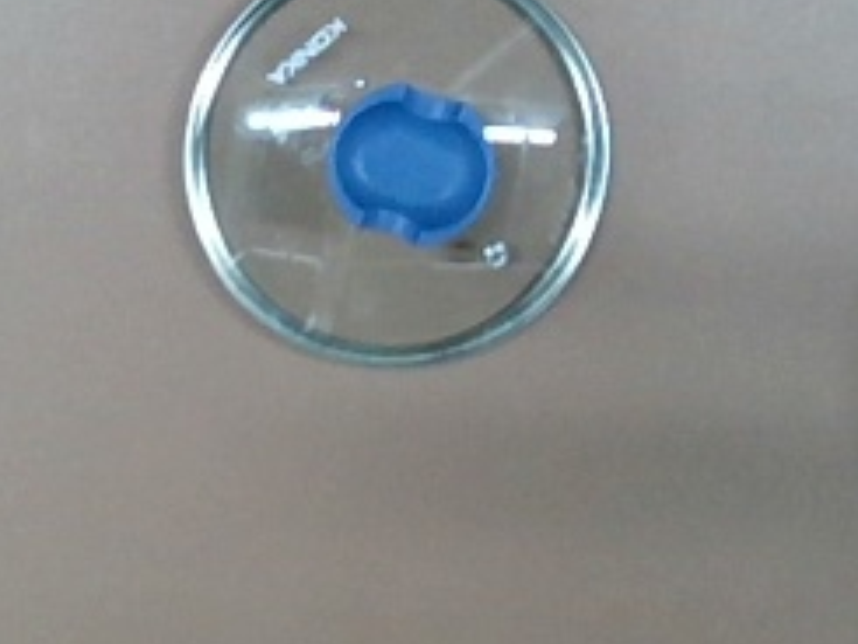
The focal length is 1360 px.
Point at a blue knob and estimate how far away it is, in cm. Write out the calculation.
Position in the image: (414, 169)
Endpoints: (334, 138), (493, 191)
Span in the image = √((493 - 334)² + (191 - 138)²) = 168 px
True span ≈ 6.3 cm
Depth = focal length × true span / span in the image = 1360 × 6.3 / 168 = 51.0 cm
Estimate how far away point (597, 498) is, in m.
0.581
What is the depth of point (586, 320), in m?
0.571
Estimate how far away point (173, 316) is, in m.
0.561
